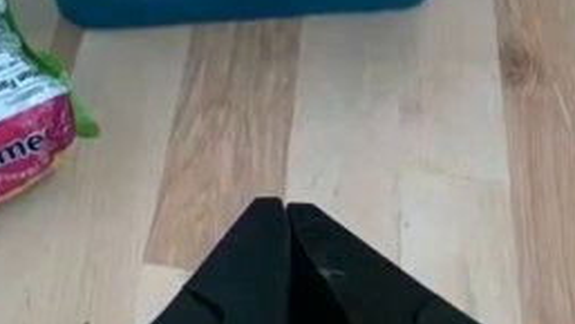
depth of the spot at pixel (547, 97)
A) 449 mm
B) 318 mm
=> B
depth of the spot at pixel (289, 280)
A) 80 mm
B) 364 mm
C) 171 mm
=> A
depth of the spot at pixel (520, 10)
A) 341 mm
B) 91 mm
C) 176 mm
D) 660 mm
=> A
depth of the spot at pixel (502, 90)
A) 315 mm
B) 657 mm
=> A
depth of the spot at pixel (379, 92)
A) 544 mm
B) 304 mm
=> B
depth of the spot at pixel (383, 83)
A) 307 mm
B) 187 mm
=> A
